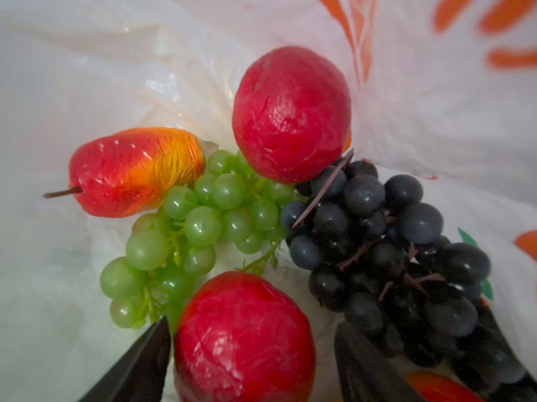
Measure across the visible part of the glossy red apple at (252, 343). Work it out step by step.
Real span ≈ 5.0 cm
Endpoints: (174, 343), (314, 343)
Span in pixels = 314 - 174 = 140 px
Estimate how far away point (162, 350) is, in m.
0.09
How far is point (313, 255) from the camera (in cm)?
12.2
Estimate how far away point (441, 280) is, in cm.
11.8
